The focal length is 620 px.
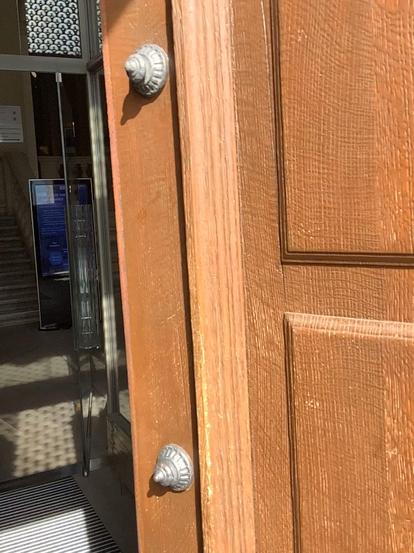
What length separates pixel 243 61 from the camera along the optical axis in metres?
0.70

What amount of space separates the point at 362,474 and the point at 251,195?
13.0 inches

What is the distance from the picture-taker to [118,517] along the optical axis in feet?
10.0

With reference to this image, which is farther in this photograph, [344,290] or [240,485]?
[240,485]

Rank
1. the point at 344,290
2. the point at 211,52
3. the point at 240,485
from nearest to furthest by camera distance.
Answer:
the point at 344,290
the point at 211,52
the point at 240,485

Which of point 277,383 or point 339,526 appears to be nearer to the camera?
point 339,526

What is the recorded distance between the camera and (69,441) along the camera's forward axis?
4057 mm

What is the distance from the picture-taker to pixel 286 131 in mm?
673

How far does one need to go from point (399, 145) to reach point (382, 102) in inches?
1.8

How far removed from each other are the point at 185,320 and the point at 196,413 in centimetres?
12

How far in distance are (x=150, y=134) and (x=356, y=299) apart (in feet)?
1.09

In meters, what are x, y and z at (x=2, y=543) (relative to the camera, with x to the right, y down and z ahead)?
(-0.94, 1.22, 2.93)

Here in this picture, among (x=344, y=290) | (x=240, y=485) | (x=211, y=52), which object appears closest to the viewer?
(x=344, y=290)

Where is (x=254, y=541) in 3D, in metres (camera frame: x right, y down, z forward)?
(0.06, 0.33, 0.78)

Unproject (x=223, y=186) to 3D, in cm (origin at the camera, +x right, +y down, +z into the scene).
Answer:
(2, -11, 74)

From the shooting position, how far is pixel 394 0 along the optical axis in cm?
57

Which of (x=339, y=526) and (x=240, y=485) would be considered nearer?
(x=339, y=526)

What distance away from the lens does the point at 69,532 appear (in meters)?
2.96

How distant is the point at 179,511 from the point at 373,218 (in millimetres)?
498

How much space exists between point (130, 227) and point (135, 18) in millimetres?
266

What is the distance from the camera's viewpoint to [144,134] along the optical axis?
79 centimetres

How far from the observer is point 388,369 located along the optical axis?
0.64 meters

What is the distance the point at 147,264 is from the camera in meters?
0.82
